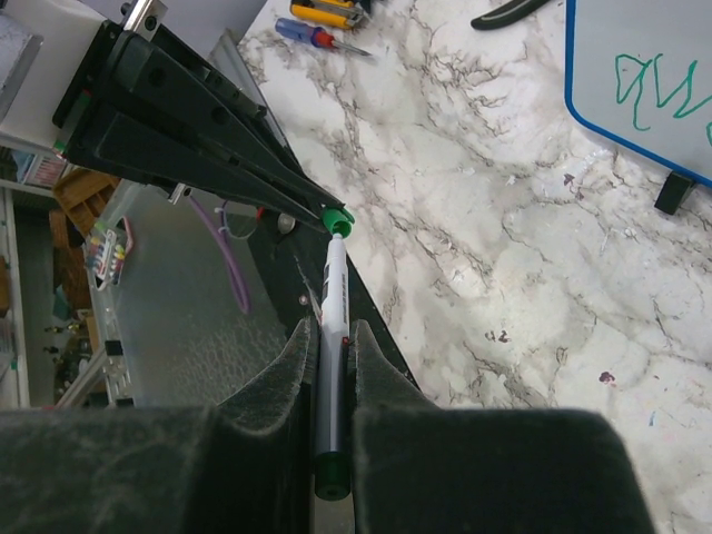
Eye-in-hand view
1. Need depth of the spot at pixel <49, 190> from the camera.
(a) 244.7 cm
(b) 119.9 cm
(a)
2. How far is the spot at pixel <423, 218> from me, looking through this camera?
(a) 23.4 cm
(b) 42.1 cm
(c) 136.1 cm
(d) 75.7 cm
(b)
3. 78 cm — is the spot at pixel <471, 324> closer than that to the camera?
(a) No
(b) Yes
(b)
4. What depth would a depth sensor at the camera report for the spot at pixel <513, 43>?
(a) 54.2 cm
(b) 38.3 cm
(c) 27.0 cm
(b)
